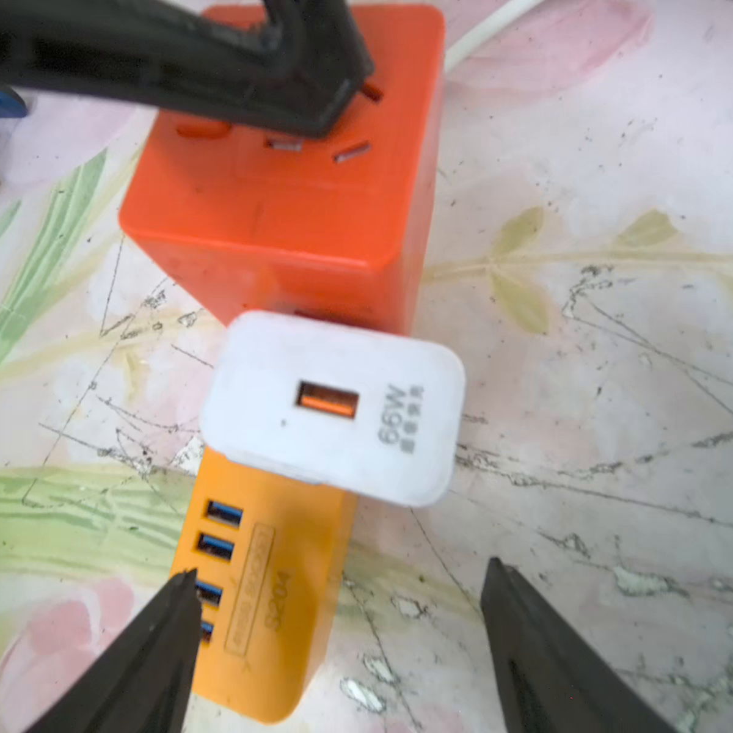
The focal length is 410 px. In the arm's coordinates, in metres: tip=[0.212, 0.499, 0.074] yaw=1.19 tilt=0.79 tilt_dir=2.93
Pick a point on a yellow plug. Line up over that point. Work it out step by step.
Yellow plug: at (269, 528)
Going straight down, the gripper lands at: (366, 561)
Offset right in the image ≈ -0.021 m
Offset up in the image ≈ 0.012 m
Image right, in the arm's axes = (cos(yaw), sin(yaw)) = (cos(1.19), sin(1.19)) = (0.372, 0.928)
Image up, in the arm's axes = (-sin(yaw), cos(yaw)) = (-0.928, 0.372)
Move = offset right · image right + offset up · image up = -0.021 · (0.372, 0.928) + 0.012 · (-0.928, 0.372) = (-0.019, -0.015) m
New position = tip + move = (0.212, 0.499) + (-0.019, -0.015) = (0.193, 0.484) m
Distance to move = √((-0.019)² + (-0.015)²) = 0.024 m
Lined up already (within 0.02 m)? 0.024 ≥ 0.02, so no
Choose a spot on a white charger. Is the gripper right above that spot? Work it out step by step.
White charger: at (334, 403)
Going straight down, the gripper lands at: (366, 561)
Offset right in the image ≈ 0.002 m
Offset up in the image ≈ 0.036 m
Image right, in the arm's axes = (cos(yaw), sin(yaw)) = (cos(1.19), sin(1.19)) = (0.372, 0.928)
Image up, in the arm's axes = (-sin(yaw), cos(yaw)) = (-0.928, 0.372)
Move = offset right · image right + offset up · image up = 0.002 · (0.372, 0.928) + 0.036 · (-0.928, 0.372) = (-0.033, 0.015) m
New position = tip + move = (0.212, 0.499) + (-0.033, 0.015) = (0.179, 0.514) m
Distance to move = √((-0.033)² + 0.015²) = 0.036 m
Lined up (within 0.02 m)? 0.036 ≥ 0.02, so no
